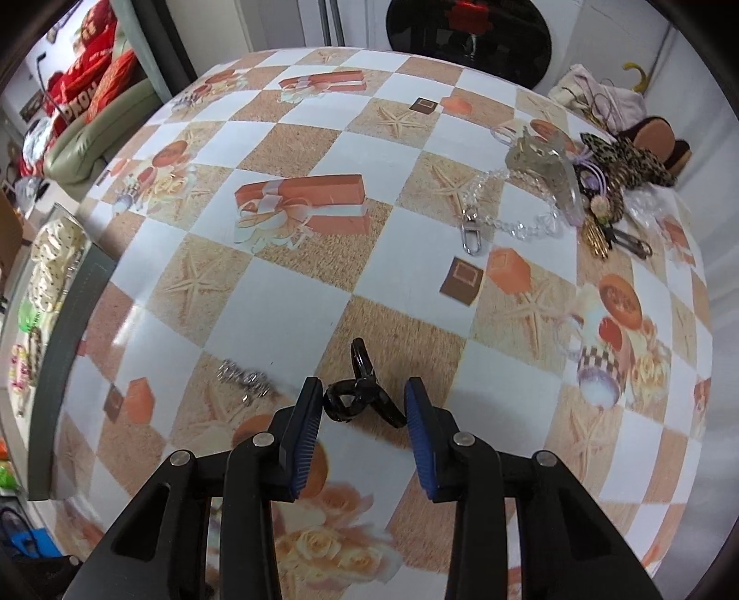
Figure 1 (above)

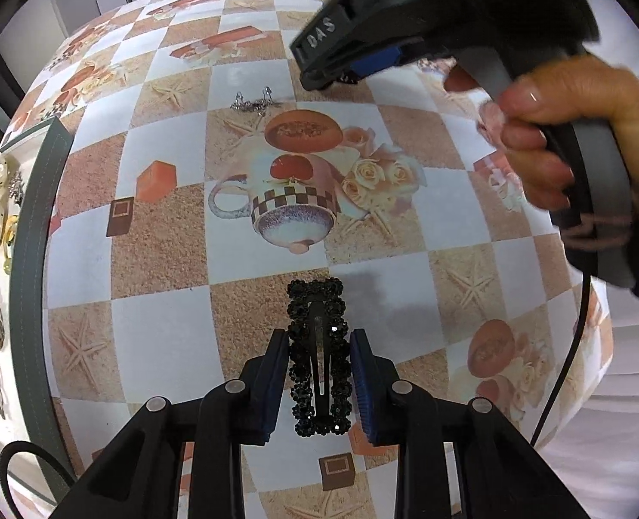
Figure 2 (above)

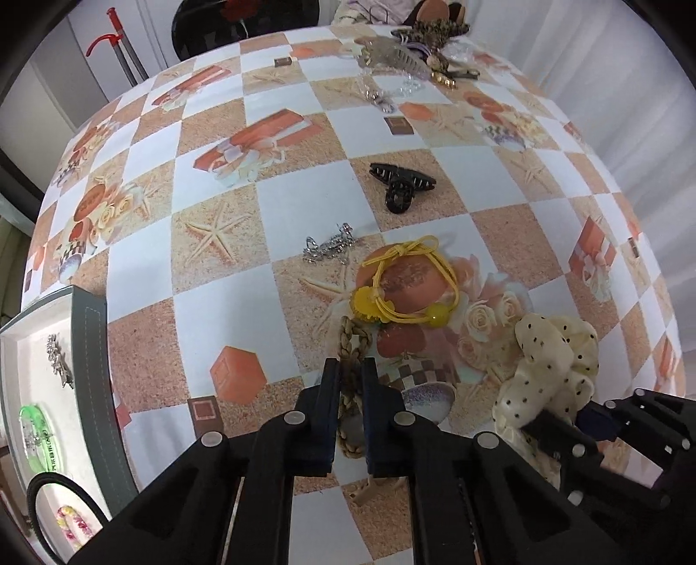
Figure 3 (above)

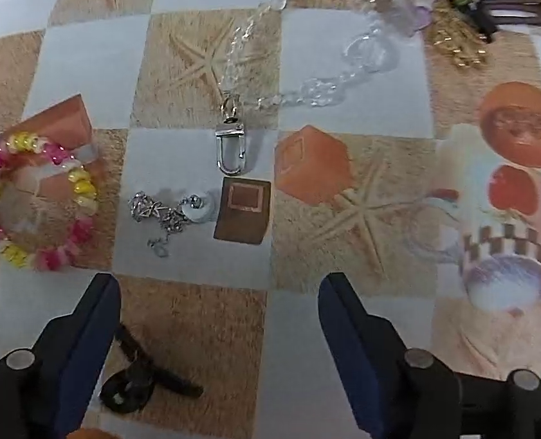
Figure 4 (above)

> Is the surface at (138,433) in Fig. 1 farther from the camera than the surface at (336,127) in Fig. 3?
No.
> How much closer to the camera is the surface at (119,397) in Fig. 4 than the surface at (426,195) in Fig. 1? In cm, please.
3.8cm.
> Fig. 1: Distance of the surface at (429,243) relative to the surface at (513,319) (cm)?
Approx. 6.6cm.
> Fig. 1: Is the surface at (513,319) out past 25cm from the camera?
No.
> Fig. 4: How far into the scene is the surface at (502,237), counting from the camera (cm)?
Approx. 14.6cm.
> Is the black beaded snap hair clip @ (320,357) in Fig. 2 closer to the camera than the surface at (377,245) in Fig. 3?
Yes.
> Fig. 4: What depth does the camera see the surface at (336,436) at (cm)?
Approx. 14.1cm.
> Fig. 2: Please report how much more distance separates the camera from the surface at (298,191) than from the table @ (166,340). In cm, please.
Approx. 3.4cm.
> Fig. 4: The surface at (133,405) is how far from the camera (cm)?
Approx. 13.4cm.
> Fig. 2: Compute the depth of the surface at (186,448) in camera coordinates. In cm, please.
Approx. 10.4cm.
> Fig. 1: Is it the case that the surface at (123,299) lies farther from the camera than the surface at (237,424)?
Yes.
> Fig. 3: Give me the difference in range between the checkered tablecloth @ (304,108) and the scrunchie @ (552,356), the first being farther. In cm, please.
Approx. 8.0cm.
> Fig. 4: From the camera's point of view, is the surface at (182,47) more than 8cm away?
Yes.
